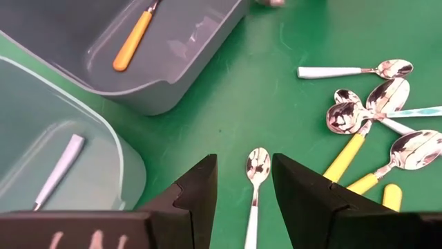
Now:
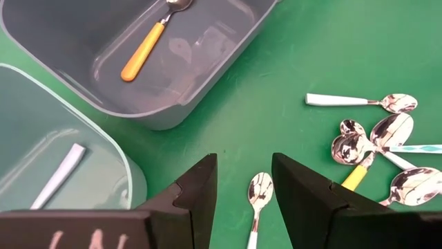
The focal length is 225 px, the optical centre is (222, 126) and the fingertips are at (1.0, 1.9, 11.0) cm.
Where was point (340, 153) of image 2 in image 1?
[336, 124]
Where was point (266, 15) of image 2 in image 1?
out of view
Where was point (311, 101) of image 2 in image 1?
[303, 74]
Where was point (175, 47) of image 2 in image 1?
[163, 34]
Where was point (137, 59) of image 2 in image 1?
[128, 48]
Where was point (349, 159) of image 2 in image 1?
[345, 128]
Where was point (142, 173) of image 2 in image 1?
[141, 160]
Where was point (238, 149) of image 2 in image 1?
[234, 127]
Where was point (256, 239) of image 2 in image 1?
[257, 215]
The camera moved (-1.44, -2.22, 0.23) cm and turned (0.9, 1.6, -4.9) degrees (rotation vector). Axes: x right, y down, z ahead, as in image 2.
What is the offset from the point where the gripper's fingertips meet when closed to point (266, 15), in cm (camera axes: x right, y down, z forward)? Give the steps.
In image 1: out of view, so can't triangulate
Depth by eye ≈ 25.4 cm
Right of the camera ≈ 4.9 cm
Down from the camera ≈ -12.7 cm
From the fingertips = (right, down, depth) − fingertips = (4.9, -12.7, 25.4) − (1.0, 1.9, 11.0) = (3.9, -14.6, 14.4) cm
Between the fingers? no
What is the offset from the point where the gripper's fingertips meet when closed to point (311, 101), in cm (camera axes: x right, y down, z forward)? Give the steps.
In image 1: (303, 74)
Lens distortion: small
With the camera's turn undone = (303, 74) rotated by (-0.9, -1.6, 4.9) degrees = (300, 85)
Shift in y = 85 − 101 = -16 px
Pixels from centre = 85 − 126 = -41 px
Depth = (focal length × move down − pixels from centre × move ahead) ÷ shift = (225 × (-2.22) − (-41) × 0.23) ÷ (-16) = (-499.5 − (-9.43)) ÷ (-16) = -490.07 ÷ (-16) = 30.6 cm
Right of the camera = (x − centre x) × depth ÷ focal length = (311 − 222) × 30.6 ÷ 225 = 12.1 cm
Down from the camera = (y − centre y) × depth ÷ focal length = (101 − 126) × 30.6 ÷ 225 = -3.4 cm
From the fingertips = (right, down, depth) − fingertips = (12.1, -3.4, 30.6) − (1.0, 1.9, 11.0) = (11.1, -5.3, 19.6) cm
Between the fingers? no
